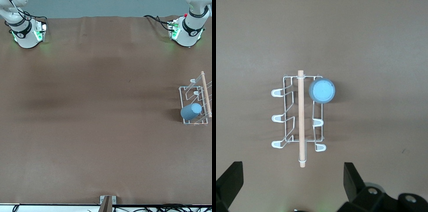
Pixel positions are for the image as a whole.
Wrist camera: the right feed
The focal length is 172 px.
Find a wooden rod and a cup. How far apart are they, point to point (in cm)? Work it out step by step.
Wooden rod: pixel (300, 118), depth: about 42.7 cm
Cup: pixel (321, 90), depth: about 42.7 cm
Offset in the image plane: about 8.6 cm
Depth offset = 42.7 - 42.7 = 0.0 cm
Straight-line distance = sqrt(offset in the image plane^2 + depth offset^2) = sqrt(8.6^2 + 0.0^2) = 8.6 cm
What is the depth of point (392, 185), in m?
0.638
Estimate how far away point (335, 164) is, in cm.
63.1
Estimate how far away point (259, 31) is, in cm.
55.9
